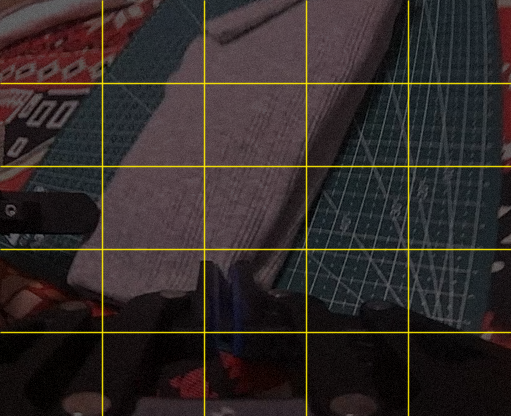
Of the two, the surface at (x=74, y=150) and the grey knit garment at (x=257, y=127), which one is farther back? Looks like the surface at (x=74, y=150).
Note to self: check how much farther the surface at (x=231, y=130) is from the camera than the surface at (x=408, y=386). Around 12.9 cm deeper.
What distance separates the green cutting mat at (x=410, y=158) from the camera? Depth: 20.0 cm.
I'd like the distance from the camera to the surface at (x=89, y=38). It's roughly 42.2 cm from the lens.
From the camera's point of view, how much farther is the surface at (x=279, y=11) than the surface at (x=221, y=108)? Roughly 3.4 cm.
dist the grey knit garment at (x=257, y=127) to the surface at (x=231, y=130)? It's about 1.2 cm.
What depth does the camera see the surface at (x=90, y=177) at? That's 28.1 cm.
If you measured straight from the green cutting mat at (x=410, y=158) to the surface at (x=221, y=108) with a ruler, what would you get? ~9.1 cm
